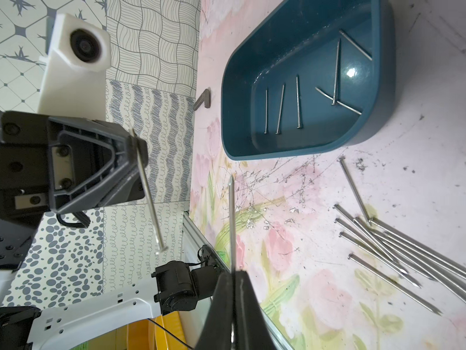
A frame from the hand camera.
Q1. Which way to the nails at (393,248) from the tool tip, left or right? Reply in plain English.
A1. Aligning the TCP with the nails at (393,248) requires a shift to the right.

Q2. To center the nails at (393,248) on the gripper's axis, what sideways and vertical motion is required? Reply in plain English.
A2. Aligning the claw with the nails at (393,248) in the tool frame takes 15 cm to the right and 6 cm down.

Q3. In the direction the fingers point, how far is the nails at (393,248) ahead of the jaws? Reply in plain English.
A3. For the fingertips to be even with the nails at (393,248), the arm must advance 8 cm.

